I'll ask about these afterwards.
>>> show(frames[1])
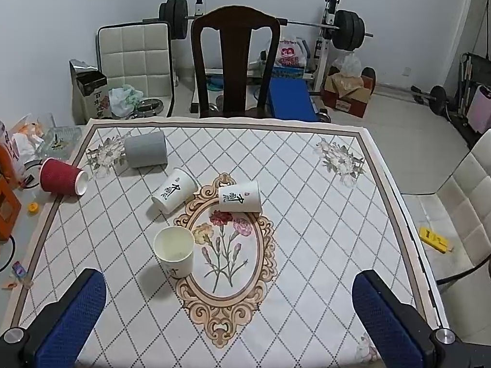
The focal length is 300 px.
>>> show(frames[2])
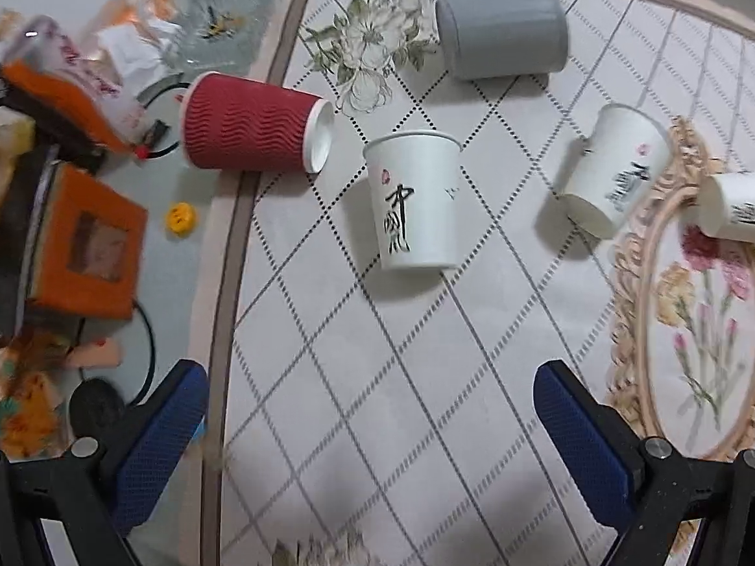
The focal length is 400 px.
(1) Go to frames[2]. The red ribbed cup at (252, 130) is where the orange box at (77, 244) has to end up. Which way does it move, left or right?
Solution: right
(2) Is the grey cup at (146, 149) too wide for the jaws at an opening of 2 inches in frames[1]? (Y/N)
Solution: Y
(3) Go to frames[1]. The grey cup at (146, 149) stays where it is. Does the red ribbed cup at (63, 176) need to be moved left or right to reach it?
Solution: right
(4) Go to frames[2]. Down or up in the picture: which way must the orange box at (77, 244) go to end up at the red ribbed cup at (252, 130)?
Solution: up
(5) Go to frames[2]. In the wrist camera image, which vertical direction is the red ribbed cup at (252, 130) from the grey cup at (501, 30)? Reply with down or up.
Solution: down
